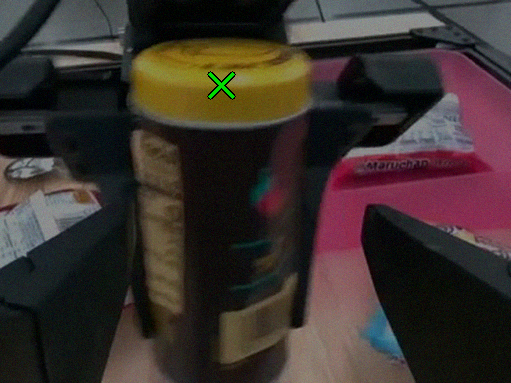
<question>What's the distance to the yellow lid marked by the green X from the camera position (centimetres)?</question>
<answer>~10.5 cm</answer>
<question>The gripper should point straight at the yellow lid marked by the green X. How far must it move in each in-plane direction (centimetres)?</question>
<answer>left by 0.8 cm; up by 3.2 cm</answer>
